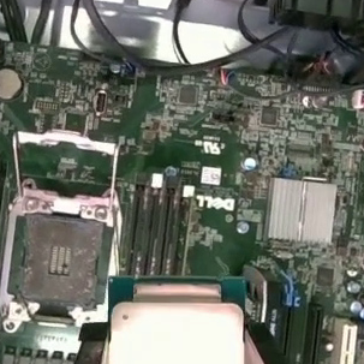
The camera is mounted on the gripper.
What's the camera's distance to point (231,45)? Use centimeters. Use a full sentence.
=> Looking through the camera, point (231,45) is about 34.4cm away.
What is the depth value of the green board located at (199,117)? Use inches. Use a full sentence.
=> The z-distance from the camera to the green board located at (199,117) is 13.0in.
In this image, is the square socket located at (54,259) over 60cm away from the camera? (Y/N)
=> N.
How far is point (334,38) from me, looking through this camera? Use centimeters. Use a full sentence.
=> In this image, the depth of point (334,38) is roughly 28.4cm.
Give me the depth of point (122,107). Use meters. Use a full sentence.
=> Point (122,107) appears at a camera distance of 0.323m.
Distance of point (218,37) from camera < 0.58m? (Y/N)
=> Y.
